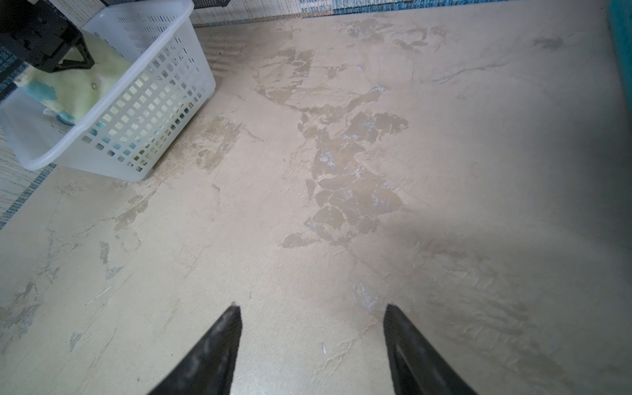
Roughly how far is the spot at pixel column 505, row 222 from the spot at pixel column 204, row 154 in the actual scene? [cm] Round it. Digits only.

34

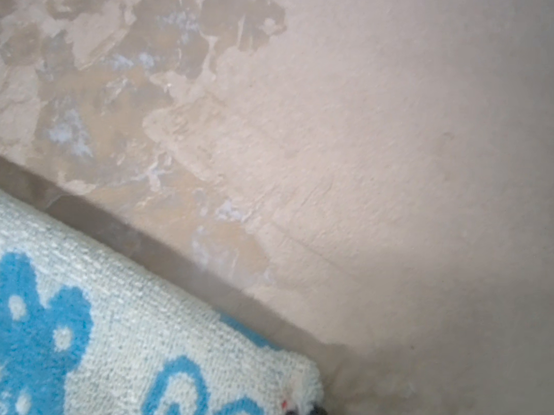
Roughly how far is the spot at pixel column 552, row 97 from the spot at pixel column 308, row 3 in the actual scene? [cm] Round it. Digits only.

9

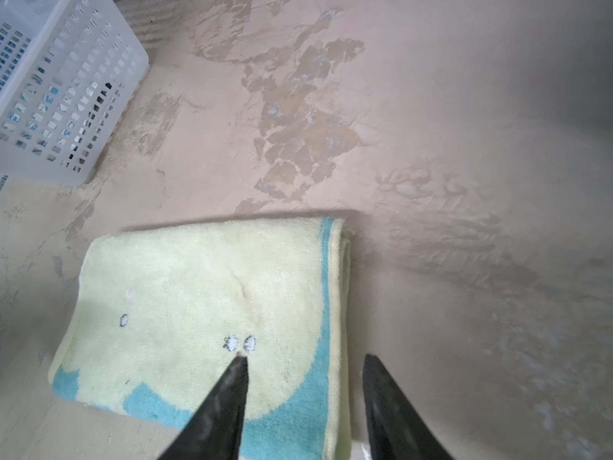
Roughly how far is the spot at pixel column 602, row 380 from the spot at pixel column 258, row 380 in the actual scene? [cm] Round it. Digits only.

16

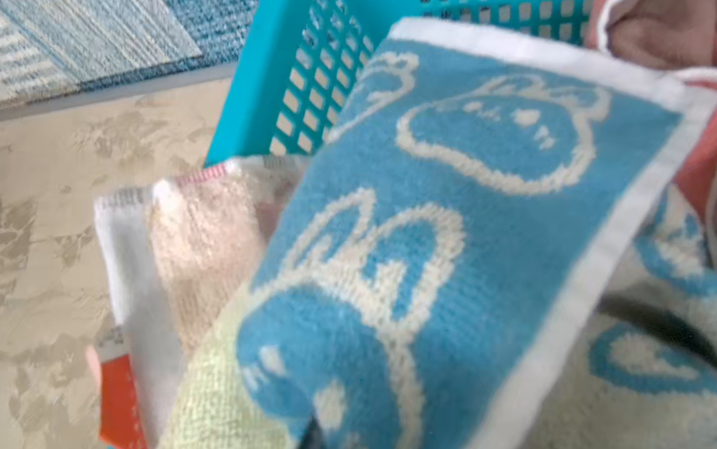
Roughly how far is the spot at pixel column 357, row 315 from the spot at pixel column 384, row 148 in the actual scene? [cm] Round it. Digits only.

4

